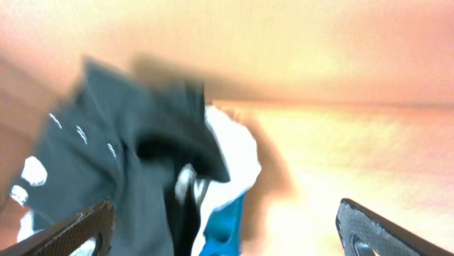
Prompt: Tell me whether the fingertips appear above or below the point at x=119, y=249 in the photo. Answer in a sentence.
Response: In the photo, the fingertips are above the point at x=119, y=249.

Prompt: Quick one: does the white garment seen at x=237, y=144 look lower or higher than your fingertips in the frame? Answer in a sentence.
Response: In the frame, the white garment seen at x=237, y=144 appears higher than the fingertips.

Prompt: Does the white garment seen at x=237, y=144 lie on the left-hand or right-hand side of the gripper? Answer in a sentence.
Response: To line up with the white garment seen at x=237, y=144, the gripper must shift right.

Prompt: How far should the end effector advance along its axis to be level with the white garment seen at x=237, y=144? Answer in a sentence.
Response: Counting only the direction the gripper points, the white garment seen at x=237, y=144 is ahead of the jaw tips by 18.1 cm.

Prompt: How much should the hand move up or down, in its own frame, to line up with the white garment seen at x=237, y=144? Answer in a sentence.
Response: In the gripper frame, the vertical correction needed to align with the white garment seen at x=237, y=144 is 7.4 cm down.

